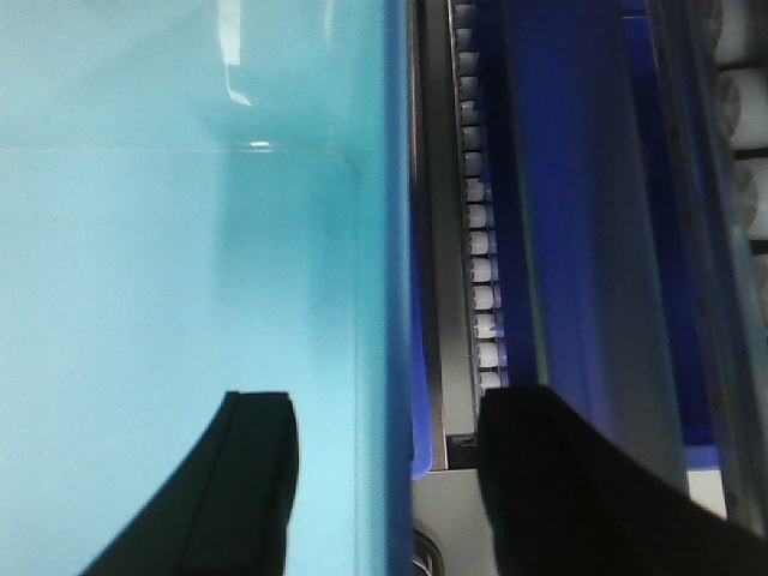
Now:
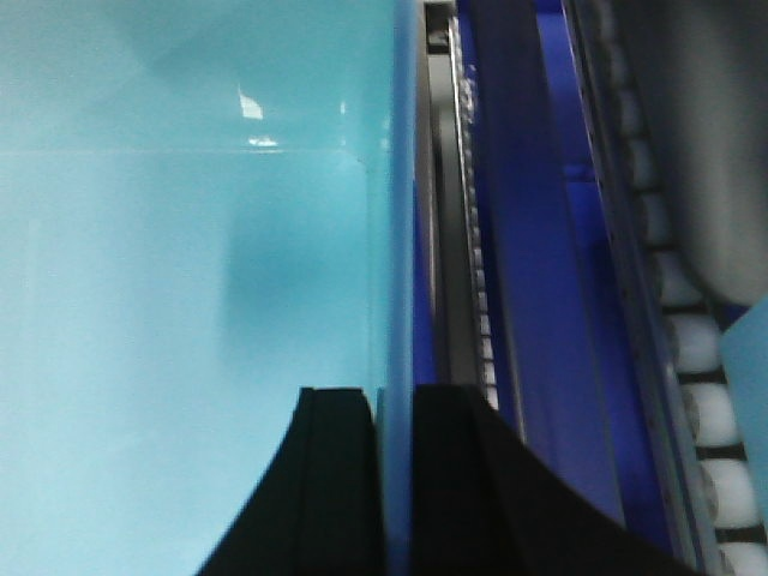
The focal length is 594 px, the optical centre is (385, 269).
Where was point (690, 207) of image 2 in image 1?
out of view
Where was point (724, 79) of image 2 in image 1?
out of view
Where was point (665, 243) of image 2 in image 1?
[744, 59]
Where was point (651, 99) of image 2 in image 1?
out of view
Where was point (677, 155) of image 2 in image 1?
out of view
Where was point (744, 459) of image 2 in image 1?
out of view
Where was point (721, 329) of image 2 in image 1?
out of view
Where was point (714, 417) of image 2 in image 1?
out of view
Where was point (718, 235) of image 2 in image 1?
out of view
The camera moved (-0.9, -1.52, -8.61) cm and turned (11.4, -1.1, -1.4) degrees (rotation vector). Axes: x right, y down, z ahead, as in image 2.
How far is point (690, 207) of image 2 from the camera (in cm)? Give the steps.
Match in image 1: out of view, so can't triangulate
Depth by eye ≈ 31.9 cm
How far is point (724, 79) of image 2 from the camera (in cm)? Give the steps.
Match in image 1: out of view, so can't triangulate
Depth by eye ≈ 34.6 cm
